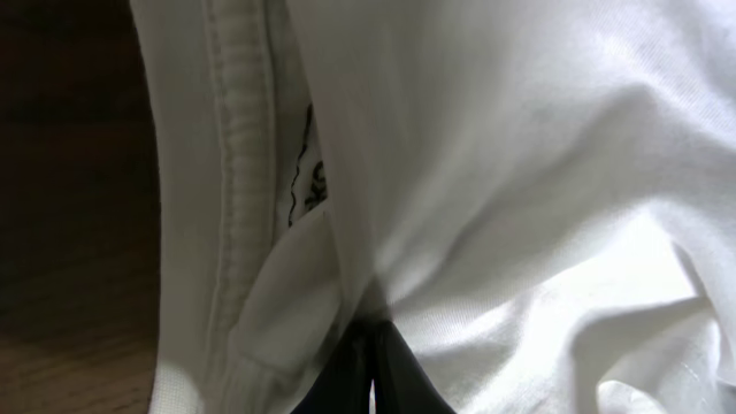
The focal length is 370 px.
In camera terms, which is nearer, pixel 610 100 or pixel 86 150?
pixel 86 150

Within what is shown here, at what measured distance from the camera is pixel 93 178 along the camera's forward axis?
0.230 feet

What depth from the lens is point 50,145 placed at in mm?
67

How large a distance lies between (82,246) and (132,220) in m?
0.011

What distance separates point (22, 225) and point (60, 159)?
15 mm

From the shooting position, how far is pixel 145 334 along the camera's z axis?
8.3 centimetres

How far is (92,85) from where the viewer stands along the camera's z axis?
2.58 inches

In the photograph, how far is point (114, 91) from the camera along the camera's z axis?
67 mm

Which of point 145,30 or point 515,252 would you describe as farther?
point 515,252

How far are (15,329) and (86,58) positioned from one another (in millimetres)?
57

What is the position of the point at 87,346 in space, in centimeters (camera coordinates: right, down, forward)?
(-6.2, 3.0, 8.0)

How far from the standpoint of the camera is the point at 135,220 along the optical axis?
0.245 ft

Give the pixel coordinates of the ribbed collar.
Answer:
[242, 173]

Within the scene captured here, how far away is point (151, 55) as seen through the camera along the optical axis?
0.067 meters

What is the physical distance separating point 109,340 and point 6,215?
0.032m

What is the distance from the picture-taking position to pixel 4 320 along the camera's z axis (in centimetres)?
7.4

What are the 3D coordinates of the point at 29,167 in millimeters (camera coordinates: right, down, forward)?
(-62, -7, 67)

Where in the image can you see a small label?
(305, 177)
